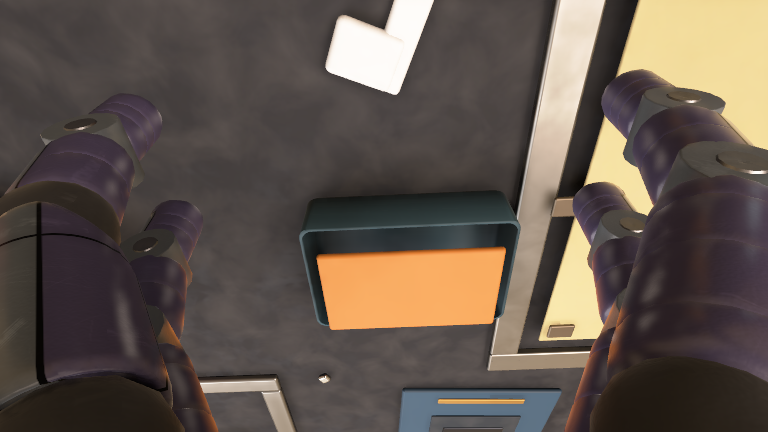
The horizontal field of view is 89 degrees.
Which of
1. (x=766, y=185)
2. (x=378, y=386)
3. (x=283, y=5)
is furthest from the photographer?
(x=378, y=386)

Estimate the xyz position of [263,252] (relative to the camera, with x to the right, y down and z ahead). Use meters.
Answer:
(-0.121, 0.037, 0.392)

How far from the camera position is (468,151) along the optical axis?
1.082ft

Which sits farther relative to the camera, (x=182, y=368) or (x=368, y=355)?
(x=368, y=355)

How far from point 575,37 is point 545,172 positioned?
0.348 ft

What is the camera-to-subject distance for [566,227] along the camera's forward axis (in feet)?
1.241

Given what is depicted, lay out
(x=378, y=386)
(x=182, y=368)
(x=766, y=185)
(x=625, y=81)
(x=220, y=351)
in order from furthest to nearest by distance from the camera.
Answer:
(x=378, y=386) > (x=220, y=351) > (x=625, y=81) > (x=182, y=368) > (x=766, y=185)

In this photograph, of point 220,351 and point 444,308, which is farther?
point 220,351

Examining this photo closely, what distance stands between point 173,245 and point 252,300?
12.37 inches

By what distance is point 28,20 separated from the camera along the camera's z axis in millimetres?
268

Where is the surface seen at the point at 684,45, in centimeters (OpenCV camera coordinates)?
(20.4, -11.6, 26.6)

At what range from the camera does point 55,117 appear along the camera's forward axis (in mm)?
308

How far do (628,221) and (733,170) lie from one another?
6.4cm

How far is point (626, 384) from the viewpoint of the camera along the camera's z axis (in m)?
0.046

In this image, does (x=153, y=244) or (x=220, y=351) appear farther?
(x=220, y=351)

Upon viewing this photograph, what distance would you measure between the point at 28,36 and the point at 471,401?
0.593 m

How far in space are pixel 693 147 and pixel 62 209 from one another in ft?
0.418

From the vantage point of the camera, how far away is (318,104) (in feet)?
0.999

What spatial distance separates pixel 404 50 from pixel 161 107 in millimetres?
192

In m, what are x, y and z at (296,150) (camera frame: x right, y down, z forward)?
(-0.073, -0.055, 0.327)

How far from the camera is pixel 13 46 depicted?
0.277 meters

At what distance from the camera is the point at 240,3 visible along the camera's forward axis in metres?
0.264

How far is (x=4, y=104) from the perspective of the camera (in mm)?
302
